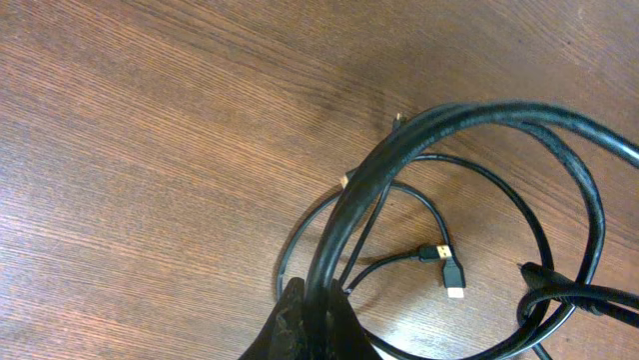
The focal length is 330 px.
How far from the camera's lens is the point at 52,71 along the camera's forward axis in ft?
0.751

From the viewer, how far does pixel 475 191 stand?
0.340 meters

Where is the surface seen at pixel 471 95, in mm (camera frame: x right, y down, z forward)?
(156, -87, 331)

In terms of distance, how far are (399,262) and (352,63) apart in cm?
19.5

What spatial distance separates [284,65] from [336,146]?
0.083 meters

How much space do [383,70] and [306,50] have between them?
0.248ft

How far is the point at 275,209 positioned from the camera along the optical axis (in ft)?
0.923

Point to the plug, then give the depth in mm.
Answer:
(446, 269), 334 mm

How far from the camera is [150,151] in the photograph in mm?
250

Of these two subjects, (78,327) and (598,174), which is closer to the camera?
(78,327)

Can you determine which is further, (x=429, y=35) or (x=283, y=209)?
(x=429, y=35)

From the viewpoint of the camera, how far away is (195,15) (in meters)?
0.253

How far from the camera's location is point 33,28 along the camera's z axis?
0.224m

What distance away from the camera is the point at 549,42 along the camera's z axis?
35.7 centimetres

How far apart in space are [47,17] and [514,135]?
427 mm

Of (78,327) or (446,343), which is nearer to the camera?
(78,327)

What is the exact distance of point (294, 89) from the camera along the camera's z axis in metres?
0.279

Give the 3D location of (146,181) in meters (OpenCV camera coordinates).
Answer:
(-0.135, 0.001, 0.251)
